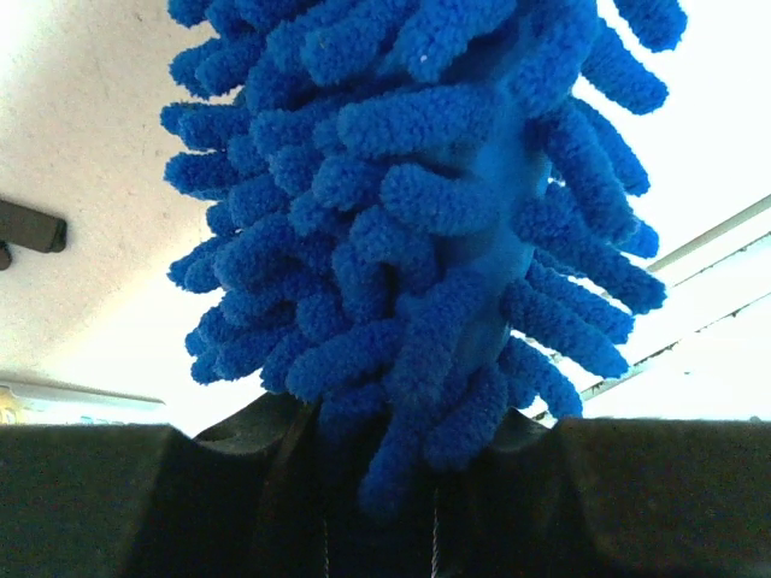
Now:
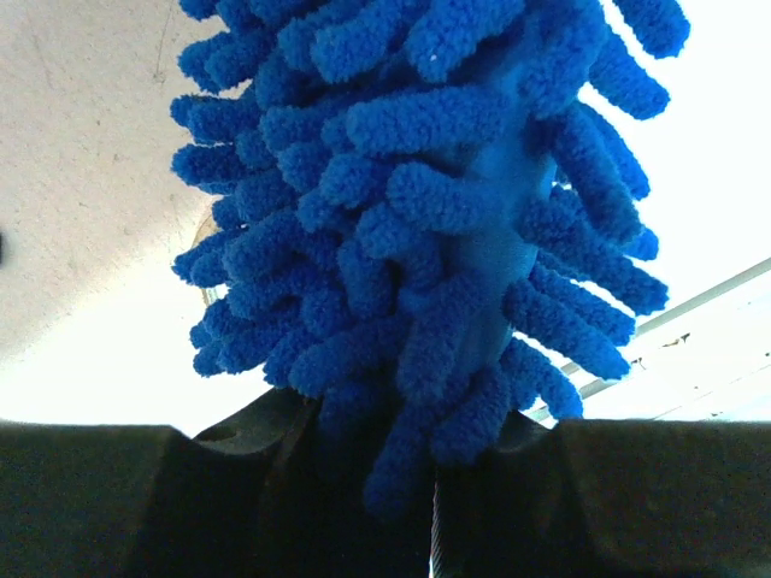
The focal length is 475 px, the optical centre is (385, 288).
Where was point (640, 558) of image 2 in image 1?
on the gripper
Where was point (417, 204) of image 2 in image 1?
moved
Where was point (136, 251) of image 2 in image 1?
[173, 231]
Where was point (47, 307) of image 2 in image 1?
[101, 282]
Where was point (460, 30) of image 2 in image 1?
moved
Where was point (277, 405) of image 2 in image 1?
on the gripper
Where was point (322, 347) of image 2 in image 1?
moved
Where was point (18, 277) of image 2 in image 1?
[79, 257]
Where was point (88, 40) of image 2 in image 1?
[136, 59]
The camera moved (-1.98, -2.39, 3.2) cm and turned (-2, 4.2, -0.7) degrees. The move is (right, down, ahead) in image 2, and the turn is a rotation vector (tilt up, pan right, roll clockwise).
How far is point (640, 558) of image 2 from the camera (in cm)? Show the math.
Same point in image 1: it moves with the camera, so can't triangulate
Estimated depth: about 3.0 cm
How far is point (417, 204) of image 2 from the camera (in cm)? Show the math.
Same point in image 1: it moved, so can't triangulate
Estimated depth: about 7.2 cm
